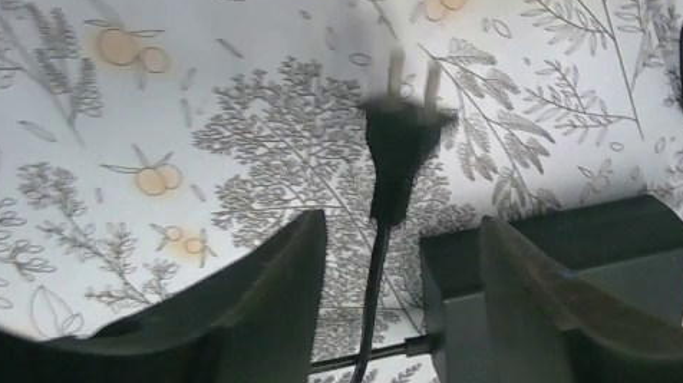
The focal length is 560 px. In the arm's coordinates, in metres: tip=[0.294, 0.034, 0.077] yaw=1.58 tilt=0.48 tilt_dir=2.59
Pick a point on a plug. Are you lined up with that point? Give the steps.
Plug: pixel (403, 128)
Where the gripper would land: (359, 138)
Gap right in the picture ~ 0.014 m
Gap up in the picture ~ 0.005 m
Picture right, in the arm's axes = (cos(yaw), sin(yaw)) = (cos(1.58), sin(1.58)) = (-0.009, 1.000)
Picture up, in the arm's axes = (-sin(yaw), cos(yaw)) = (-1.000, -0.009)
Move = gap right * picture right + gap up * picture up = 0.014 * (-0.009, 1.000) + 0.005 * (-1.000, -0.009) = (-0.005, 0.014) m
Goal = tip + move = (0.294, 0.034) + (-0.005, 0.014) = (0.289, 0.048) m
Distance to move = sqrt((-0.005)**2 + 0.014**2) = 0.015 m
Lined up (within 0.02 m)? 0.015 < 0.02, so yes
